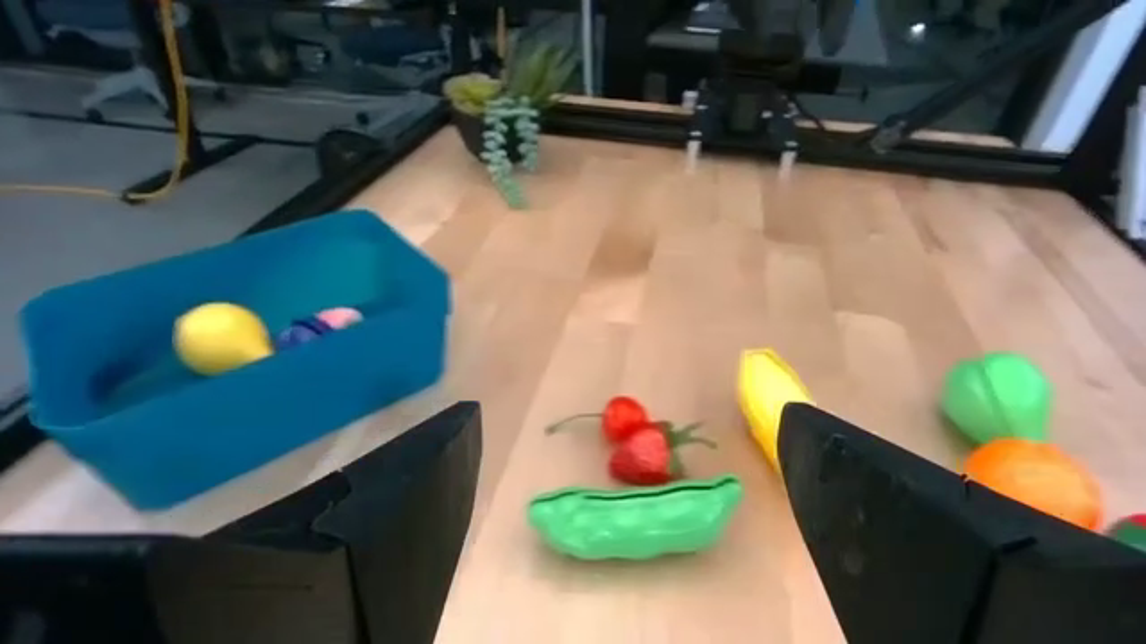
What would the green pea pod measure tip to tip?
Probably 0.083 meters.
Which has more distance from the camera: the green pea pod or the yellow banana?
The yellow banana is the farther one.
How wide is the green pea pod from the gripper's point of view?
That'd be about 0.029 meters.
